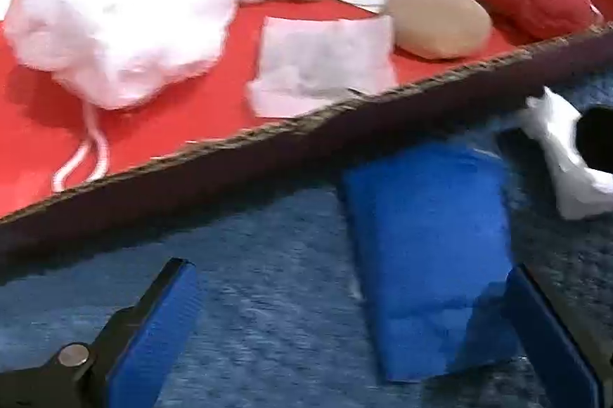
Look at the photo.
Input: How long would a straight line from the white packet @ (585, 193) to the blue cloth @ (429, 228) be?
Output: Approximately 5.4 centimeters
